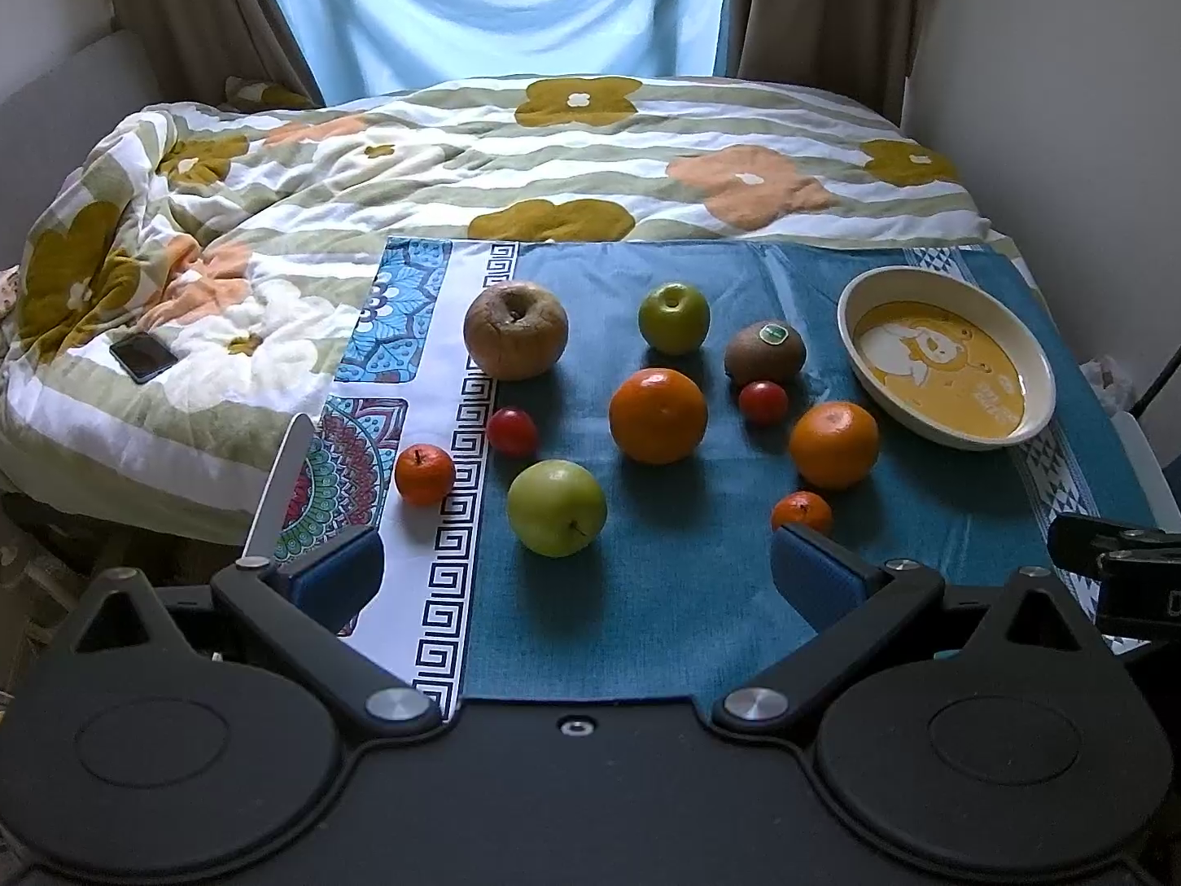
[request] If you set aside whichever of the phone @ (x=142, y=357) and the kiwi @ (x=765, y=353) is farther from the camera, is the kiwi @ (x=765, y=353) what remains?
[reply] yes
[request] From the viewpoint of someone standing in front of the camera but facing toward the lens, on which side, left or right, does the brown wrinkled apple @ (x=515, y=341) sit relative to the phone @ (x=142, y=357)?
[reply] left
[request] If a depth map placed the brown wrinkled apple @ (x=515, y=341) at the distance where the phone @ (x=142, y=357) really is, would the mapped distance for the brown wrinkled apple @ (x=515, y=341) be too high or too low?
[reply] too high
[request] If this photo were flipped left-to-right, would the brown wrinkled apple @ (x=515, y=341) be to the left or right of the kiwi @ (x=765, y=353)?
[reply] right
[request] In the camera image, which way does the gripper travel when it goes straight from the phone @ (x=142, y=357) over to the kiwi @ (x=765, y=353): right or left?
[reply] right
